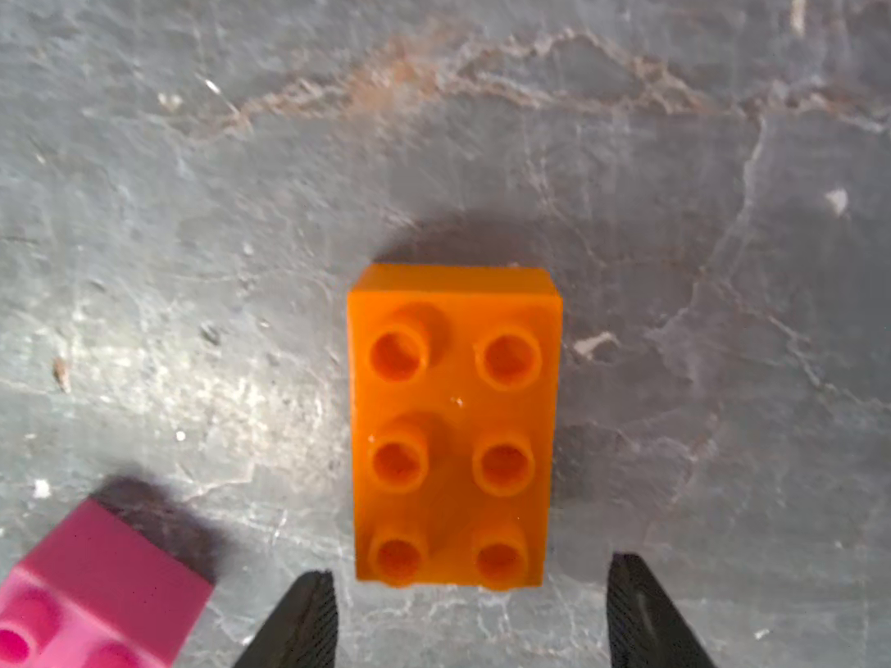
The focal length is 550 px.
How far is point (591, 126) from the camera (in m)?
0.093
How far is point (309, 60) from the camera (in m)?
0.091
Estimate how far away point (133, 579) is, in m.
0.106
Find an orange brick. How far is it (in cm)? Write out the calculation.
Location: (454, 424)
Edge pixels: (350, 423), (553, 431)
Size in the image = √((553 - 350)² + (431 - 423)²) = 203 px
Physical size ≈ 3.1 cm
Depth = focal length × physical size / size in the image = 550 × 3.1 / 203 = 8.4 cm
